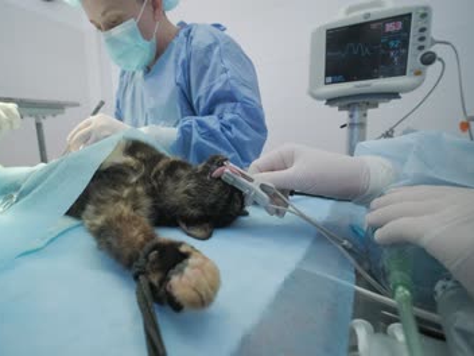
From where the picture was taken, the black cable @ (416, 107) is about 0.859 meters away.
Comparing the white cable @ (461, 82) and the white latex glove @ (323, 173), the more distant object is the white cable.
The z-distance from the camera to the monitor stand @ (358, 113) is 0.787 meters.
